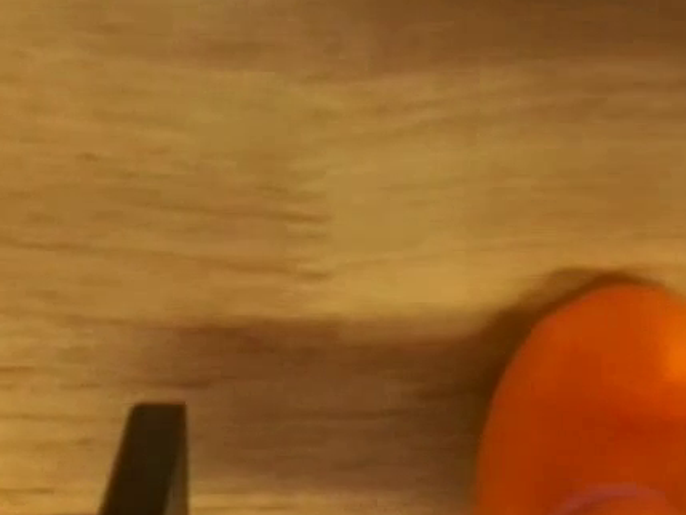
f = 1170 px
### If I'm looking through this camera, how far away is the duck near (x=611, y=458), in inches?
Along the camera's viewing axis, the duck near (x=611, y=458) is 6.1in out.

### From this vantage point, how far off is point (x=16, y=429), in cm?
From where the picture was taken, point (x=16, y=429) is about 19.4cm away.

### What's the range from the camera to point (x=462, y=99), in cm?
Relative to the camera, point (x=462, y=99) sits at a depth of 16.9cm.

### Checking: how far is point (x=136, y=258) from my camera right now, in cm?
The distance between the lens and point (x=136, y=258) is 18.1cm.

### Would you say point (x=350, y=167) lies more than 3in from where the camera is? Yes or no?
Yes

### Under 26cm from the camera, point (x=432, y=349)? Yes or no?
Yes

